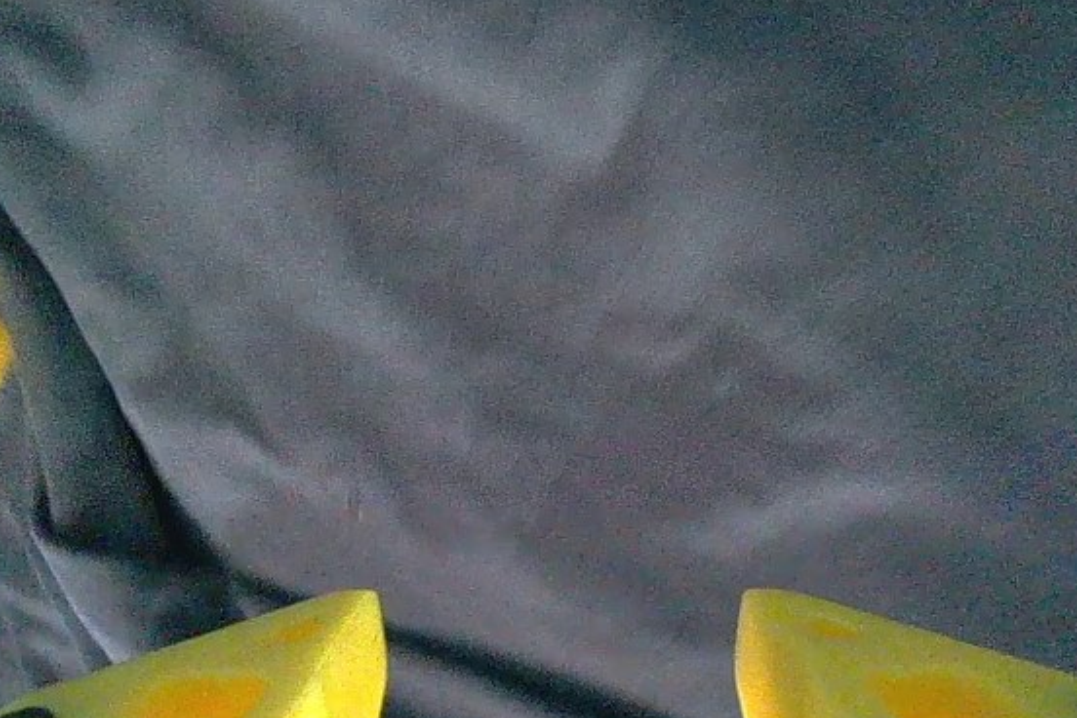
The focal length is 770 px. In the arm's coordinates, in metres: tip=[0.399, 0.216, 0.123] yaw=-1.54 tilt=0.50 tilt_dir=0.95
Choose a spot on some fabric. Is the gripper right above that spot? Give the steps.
Fabric: pixel (558, 258)
Going straight down, the gripper lands at: (732, 413)
Offset right in the image ~ -0.047 m
Offset up in the image ~ 0.037 m
Image right, in the arm's axes = (cos(yaw), sin(yaw)) = (cos(-1.54), sin(-1.54)) = (0.031, -1.000)
Image up, in the arm's axes = (-sin(yaw), cos(yaw)) = (1.000, 0.031)
Move = offset right * image right + offset up * image up = -0.047 * (0.031, -1.000) + 0.037 * (1.000, 0.031) = (0.036, 0.048) m
New position = tip + move = (0.399, 0.216) + (0.036, 0.048) = (0.435, 0.264) m
Distance to move = sqrt(0.036**2 + 0.048**2) = 0.060 m
Lined up (within 0.02 m)? 0.060 >= 0.02, so no
